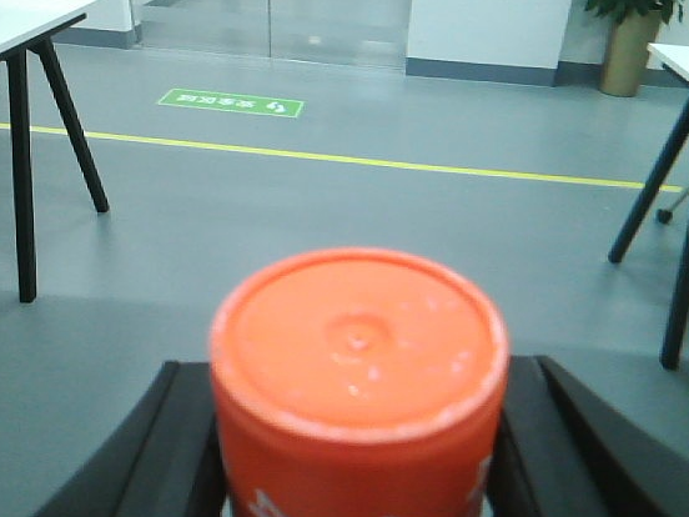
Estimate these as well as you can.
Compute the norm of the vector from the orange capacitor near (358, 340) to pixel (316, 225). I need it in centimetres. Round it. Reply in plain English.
Looks like 219 cm.
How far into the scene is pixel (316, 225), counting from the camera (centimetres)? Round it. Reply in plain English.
227 cm or so.
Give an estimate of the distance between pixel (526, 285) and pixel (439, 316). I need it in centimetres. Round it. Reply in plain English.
It's about 199 cm.
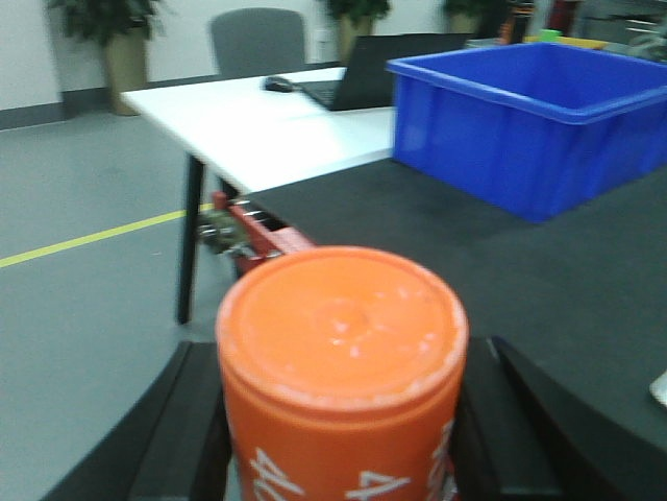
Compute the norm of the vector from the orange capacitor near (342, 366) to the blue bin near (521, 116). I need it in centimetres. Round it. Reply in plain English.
Looks like 73 cm.
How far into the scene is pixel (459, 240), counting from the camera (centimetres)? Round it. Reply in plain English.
71 cm or so.
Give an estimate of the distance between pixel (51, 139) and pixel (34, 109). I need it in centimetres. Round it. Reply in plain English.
It's about 41 cm.
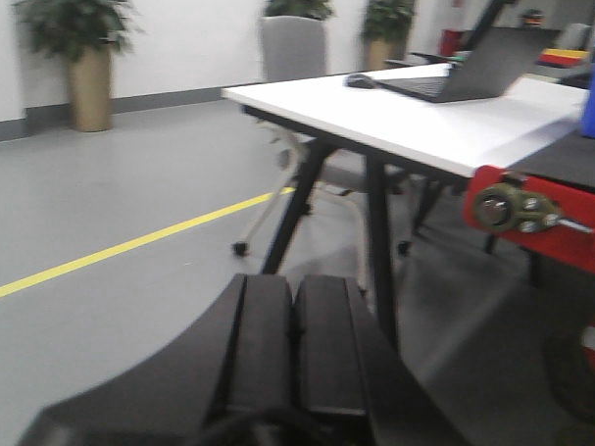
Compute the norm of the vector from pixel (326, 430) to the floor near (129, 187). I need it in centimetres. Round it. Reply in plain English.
Looks like 249 cm.
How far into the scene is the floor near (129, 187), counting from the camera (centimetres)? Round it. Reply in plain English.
241 cm or so.
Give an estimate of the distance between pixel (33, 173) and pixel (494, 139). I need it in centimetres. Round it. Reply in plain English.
It's about 232 cm.
